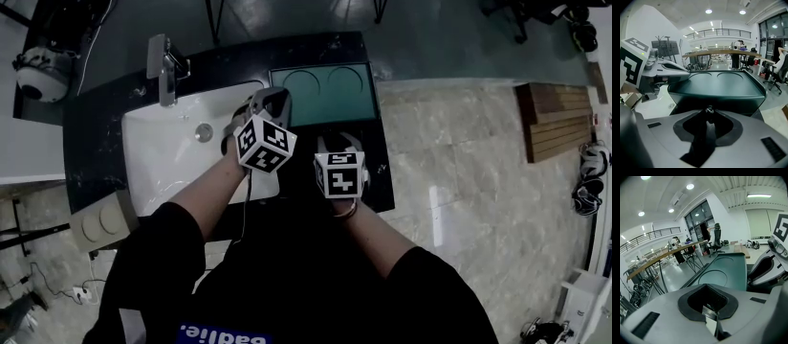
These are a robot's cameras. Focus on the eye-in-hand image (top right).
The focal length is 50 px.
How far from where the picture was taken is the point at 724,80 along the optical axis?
5.21 inches

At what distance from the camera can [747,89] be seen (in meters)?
0.09

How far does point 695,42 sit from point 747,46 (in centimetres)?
603.0

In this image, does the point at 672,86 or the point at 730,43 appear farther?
the point at 730,43

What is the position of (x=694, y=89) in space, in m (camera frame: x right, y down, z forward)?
(-0.023, 0.013, 0.119)

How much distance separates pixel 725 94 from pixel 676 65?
17.6 cm

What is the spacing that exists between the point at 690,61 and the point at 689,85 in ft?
10.31

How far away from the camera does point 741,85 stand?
0.10 meters

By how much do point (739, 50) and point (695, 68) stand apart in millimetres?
2005

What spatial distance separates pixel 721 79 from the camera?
0.459 ft

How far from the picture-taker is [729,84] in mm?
123

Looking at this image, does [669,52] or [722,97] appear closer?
[722,97]

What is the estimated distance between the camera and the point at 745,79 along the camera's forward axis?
0.12 meters

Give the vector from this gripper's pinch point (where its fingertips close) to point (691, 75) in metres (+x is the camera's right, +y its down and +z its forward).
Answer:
(-0.055, -0.091, 0.094)

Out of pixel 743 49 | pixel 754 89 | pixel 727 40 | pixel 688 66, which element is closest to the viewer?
pixel 754 89

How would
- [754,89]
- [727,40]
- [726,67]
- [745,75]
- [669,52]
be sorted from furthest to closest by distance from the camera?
[727,40] > [726,67] > [669,52] > [745,75] > [754,89]

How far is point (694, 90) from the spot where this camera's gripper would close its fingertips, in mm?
51

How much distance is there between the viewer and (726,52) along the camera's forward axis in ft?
1.52

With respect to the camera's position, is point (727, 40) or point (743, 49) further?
point (727, 40)

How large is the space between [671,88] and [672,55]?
8.085 ft

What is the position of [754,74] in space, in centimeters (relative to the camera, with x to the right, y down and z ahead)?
(214.3, -42.4, 150.4)

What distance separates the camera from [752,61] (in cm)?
144.5

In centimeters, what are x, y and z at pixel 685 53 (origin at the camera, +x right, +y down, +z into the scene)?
(-116.4, -183.7, 274.1)

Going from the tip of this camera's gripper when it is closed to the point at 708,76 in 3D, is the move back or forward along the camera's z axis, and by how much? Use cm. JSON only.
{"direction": "forward", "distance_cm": 6.0}

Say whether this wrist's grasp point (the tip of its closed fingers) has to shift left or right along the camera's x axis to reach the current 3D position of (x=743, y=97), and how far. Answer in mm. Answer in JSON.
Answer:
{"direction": "right", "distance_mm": 87}

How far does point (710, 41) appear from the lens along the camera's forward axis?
4399mm
